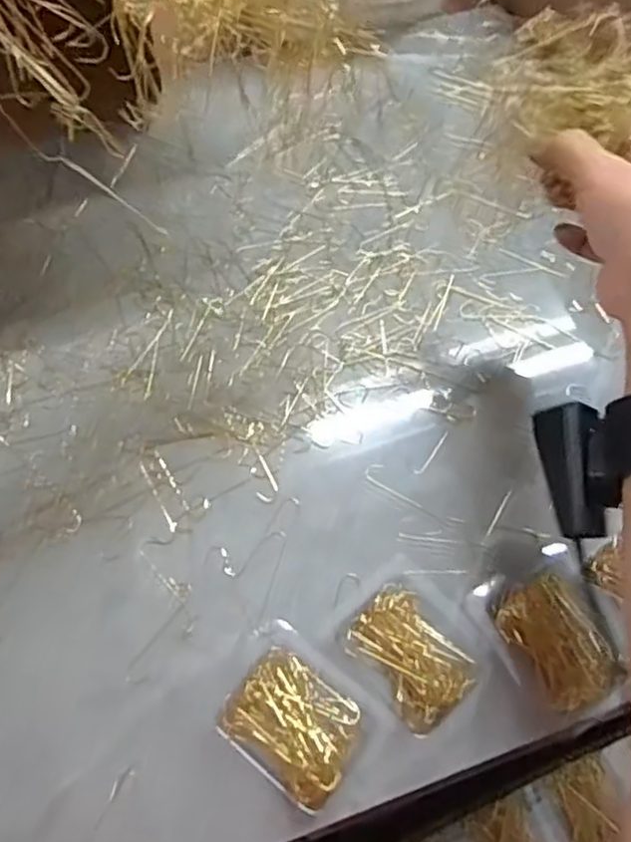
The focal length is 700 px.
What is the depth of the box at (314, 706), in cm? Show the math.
Edges: (264, 632), (384, 737)
Physical size: about 8.8 cm
Size in the image = sqrt((384 - 264)^2 + (737 - 632)^2) = 159 px
Depth = focal length * physical size / size in the image = 700 * 8.8 / 159 = 38.7 cm
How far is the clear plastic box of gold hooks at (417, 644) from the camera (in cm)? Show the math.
Edges: (366, 587), (462, 702)
Physical size: about 8.6 cm
Size in the image = sqrt((462 - 366)^2 + (702 - 587)^2) = 150 px
Depth = focal length * physical size / size in the image = 700 * 8.6 / 150 = 40.1 cm
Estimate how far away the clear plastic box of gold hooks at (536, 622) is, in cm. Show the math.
Edges: (492, 540), (608, 697)
Physical size: about 11.2 cm
Size in the image = sqrt((608 - 492)^2 + (697 - 540)^2) = 195 px
Depth = focal length * physical size / size in the image = 700 * 11.2 / 195 = 40.2 cm
